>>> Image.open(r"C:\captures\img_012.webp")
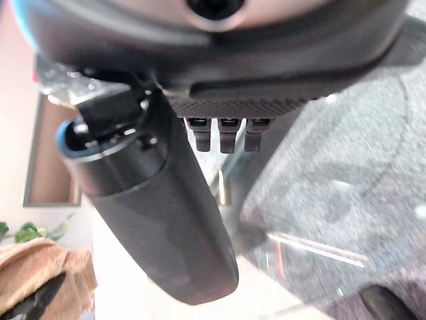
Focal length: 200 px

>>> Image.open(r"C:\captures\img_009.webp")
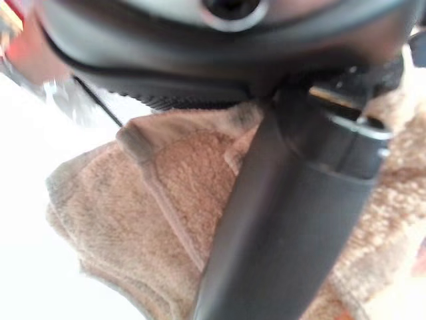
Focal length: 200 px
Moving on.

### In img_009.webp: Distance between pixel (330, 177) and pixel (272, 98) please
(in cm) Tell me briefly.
The straight-line distance between pixel (330, 177) and pixel (272, 98) is 3.0 cm.

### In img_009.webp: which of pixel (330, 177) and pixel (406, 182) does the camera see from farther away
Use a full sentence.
When pixel (330, 177) and pixel (406, 182) are compared by camera distance, the farther is pixel (406, 182).

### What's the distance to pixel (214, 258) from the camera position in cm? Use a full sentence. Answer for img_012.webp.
Seen from the camera, pixel (214, 258) lies at a depth of 12.8 cm.

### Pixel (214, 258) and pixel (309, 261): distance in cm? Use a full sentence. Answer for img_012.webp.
A straight line from pixel (214, 258) to pixel (309, 261) would be 56.1 cm long.

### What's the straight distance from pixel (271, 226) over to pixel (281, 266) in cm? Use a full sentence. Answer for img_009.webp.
In the real scene, pixel (271, 226) and pixel (281, 266) are separated by 2.2 cm, point to point.

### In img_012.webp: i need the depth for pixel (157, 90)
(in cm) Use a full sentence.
The distance between the camera and pixel (157, 90) comes out to 6.8 cm.

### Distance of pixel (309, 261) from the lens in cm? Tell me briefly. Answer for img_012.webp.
From the lens, pixel (309, 261) is about 56.7 cm away.

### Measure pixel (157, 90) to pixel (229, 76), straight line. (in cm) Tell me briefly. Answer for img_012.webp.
The estimated distance from pixel (229, 76) to pixel (157, 90) is 2.7 cm.

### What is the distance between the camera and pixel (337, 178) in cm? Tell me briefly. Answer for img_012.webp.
Pixel (337, 178) is at a depth of 55.2 cm.

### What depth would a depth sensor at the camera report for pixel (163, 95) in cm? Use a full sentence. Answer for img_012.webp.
The estimated depth of pixel (163, 95) from the camera is 6.8 cm.

